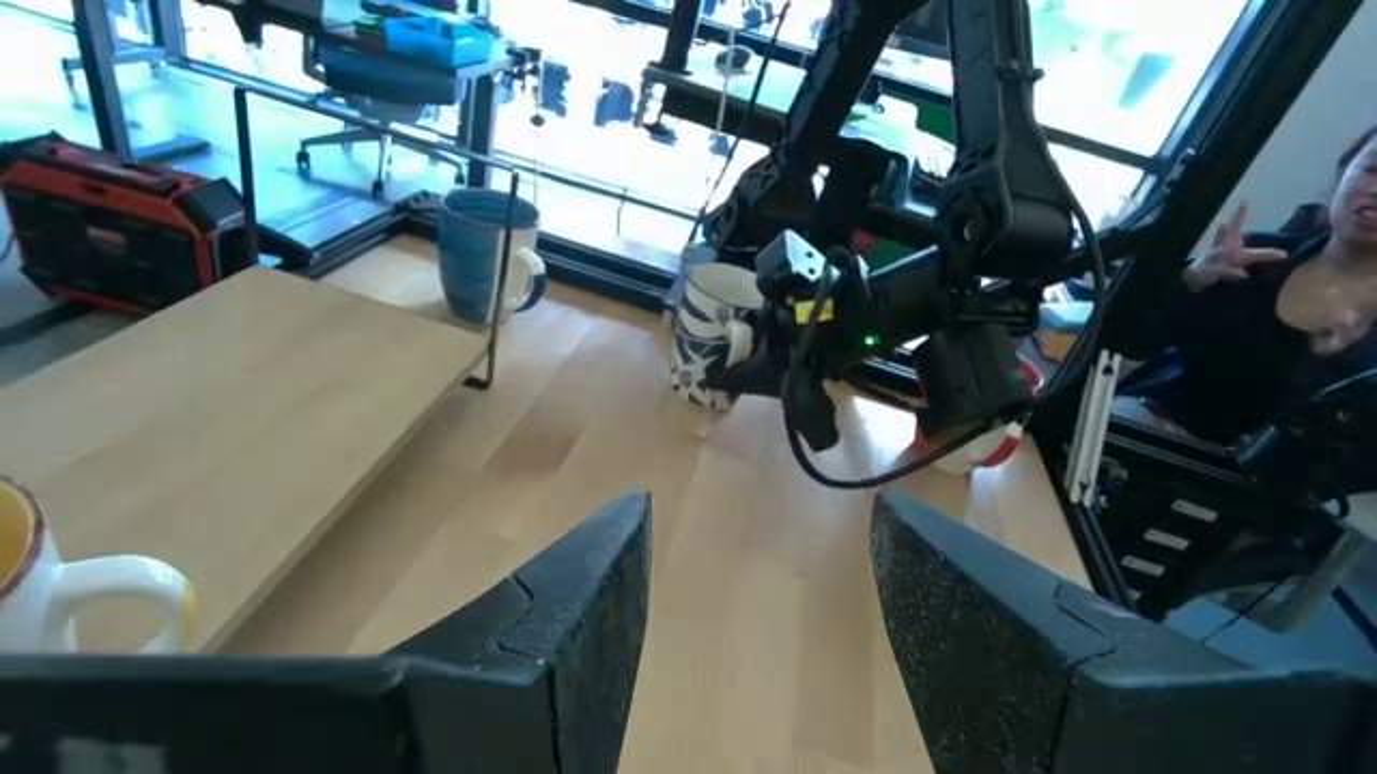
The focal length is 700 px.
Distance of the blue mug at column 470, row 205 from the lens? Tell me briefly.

About 62.6 centimeters.

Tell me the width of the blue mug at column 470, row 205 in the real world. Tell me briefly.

About 8.7 centimeters across.

